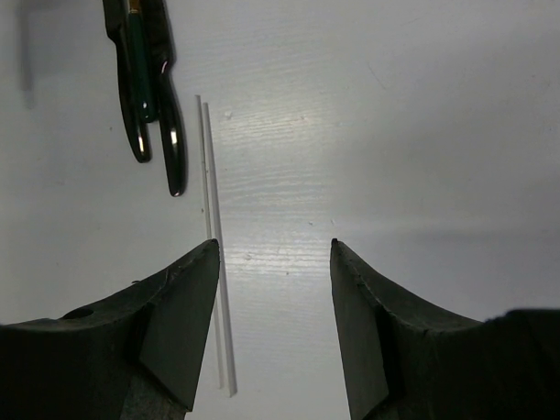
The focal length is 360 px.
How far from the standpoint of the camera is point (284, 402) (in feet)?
0.925

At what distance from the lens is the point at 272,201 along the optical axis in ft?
0.860

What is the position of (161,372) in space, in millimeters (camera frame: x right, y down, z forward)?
(-28, 38, 85)

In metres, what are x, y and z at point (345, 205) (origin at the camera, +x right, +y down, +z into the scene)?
(0.045, -0.003, 0.246)

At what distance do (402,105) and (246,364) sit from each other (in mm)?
226

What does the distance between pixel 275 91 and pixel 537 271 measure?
0.203 metres

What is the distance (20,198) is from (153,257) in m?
0.155

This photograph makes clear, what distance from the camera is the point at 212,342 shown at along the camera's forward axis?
0.968 feet

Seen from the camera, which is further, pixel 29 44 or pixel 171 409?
pixel 29 44

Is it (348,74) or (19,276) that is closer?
(348,74)

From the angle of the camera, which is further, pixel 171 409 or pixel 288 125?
pixel 288 125

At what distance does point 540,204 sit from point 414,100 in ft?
0.317

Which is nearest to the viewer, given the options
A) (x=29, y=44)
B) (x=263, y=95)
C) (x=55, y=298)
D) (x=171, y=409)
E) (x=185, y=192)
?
(x=171, y=409)

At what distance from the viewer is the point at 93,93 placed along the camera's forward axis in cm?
29.9

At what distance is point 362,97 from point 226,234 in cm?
13.9

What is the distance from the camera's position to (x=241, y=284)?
11.01 inches

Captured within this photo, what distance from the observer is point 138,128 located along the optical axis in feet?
0.929

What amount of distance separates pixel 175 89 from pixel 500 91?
0.222m

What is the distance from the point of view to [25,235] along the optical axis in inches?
13.64

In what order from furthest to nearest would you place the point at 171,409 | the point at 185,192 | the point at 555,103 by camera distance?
the point at 185,192 > the point at 555,103 > the point at 171,409

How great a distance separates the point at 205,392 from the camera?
0.304m

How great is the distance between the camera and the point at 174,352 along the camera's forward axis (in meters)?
0.093

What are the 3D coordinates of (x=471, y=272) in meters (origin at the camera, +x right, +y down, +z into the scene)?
(0.122, 0.040, 0.226)
